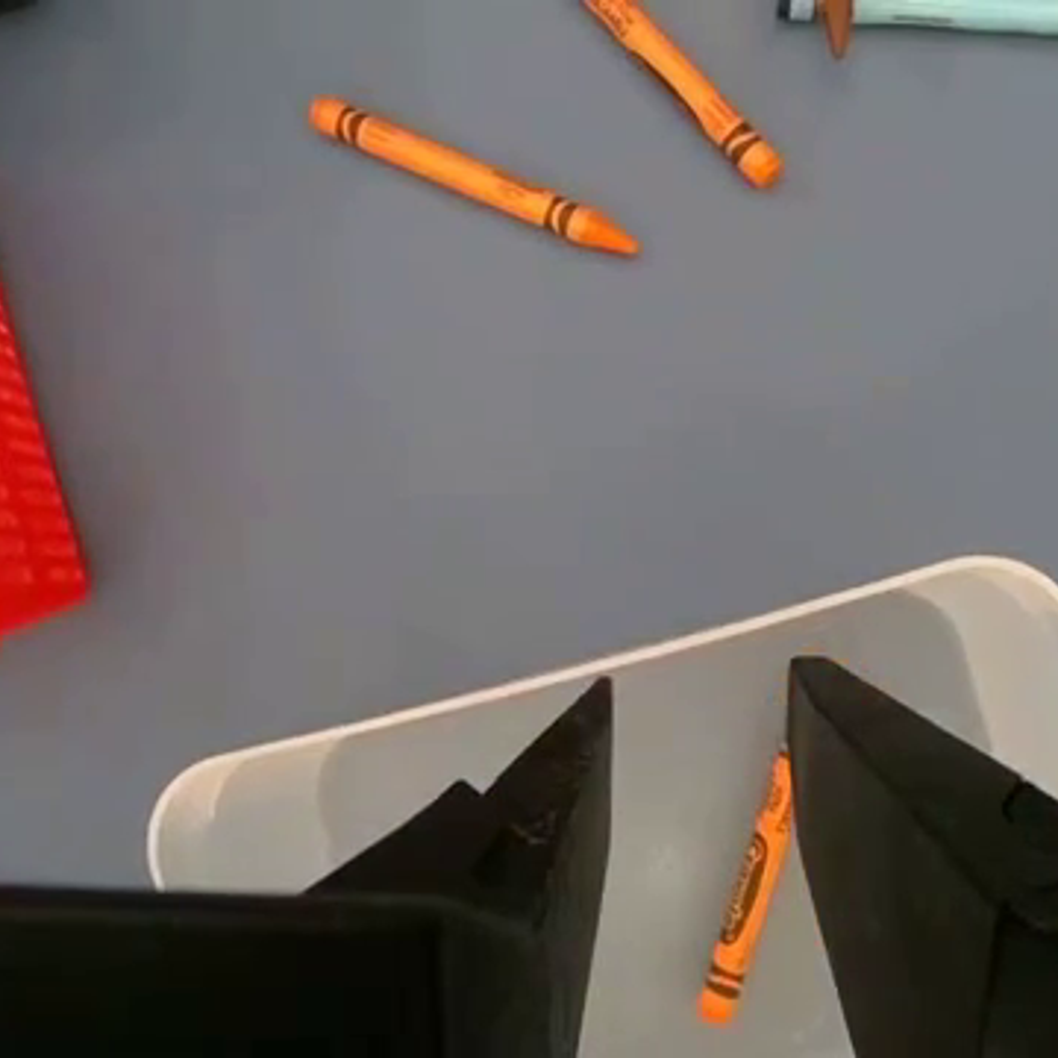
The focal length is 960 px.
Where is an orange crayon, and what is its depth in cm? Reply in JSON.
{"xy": [386, 142], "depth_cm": 24.5}
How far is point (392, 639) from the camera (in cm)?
25.5
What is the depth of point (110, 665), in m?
0.265
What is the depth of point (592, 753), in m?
0.080
